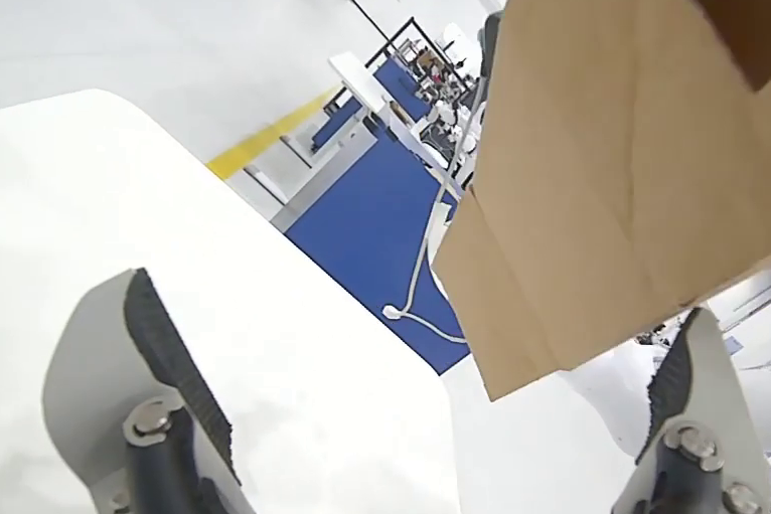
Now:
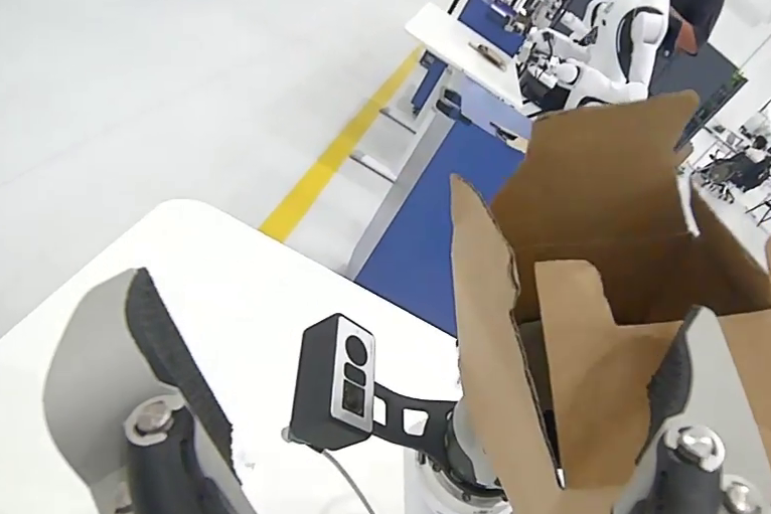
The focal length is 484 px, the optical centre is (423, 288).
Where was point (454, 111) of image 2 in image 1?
[379, 128]
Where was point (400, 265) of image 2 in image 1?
hidden
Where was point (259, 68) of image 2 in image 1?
[160, 61]
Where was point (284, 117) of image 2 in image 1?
[178, 114]
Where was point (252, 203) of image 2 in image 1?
hidden
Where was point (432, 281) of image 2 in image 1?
hidden
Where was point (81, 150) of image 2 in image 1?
out of view
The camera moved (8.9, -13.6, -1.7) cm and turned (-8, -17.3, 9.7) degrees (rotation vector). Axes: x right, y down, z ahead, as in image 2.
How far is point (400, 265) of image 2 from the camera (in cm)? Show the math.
Match in image 1: hidden, so can't triangulate
Estimated depth ≈ 128.9 cm
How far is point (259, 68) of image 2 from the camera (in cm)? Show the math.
Match in image 1: (160, 61)
Lens distortion: too large to triangulate
Estimated depth ≈ 252.3 cm
